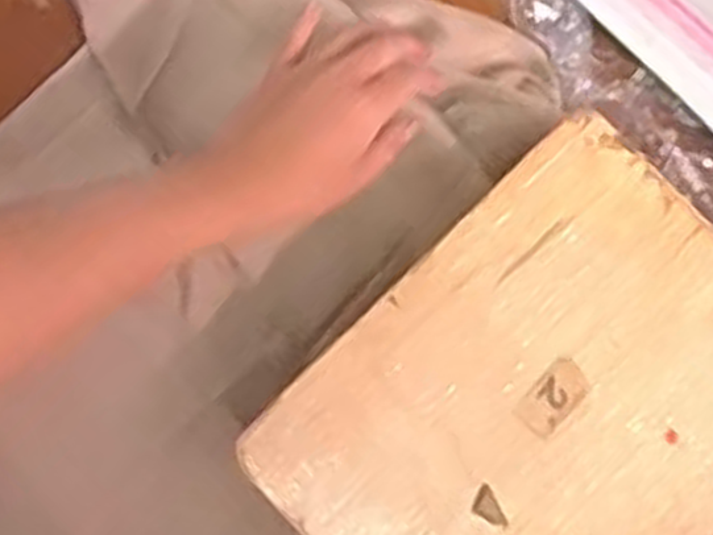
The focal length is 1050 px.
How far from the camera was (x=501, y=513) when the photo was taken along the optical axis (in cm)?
60.0

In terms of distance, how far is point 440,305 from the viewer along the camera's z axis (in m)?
0.602

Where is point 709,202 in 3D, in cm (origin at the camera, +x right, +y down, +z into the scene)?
(22.4, -4.3, 68.8)

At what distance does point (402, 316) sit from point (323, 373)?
0.055 m

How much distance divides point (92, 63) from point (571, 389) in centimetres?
36.3

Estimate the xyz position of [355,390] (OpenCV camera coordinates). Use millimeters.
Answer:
(-2, 68, 595)

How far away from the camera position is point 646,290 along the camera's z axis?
0.613 metres

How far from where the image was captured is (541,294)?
1.996 ft

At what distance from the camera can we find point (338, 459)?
1.942ft

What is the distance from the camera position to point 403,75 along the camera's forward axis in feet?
1.873

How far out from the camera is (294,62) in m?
0.574

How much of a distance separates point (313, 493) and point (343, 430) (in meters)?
0.038

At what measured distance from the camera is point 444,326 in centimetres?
60.2

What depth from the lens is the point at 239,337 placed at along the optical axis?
657 millimetres

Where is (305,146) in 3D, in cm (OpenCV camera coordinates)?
(-2.7, -6.2, 53.6)

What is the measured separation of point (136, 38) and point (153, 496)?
0.962 ft
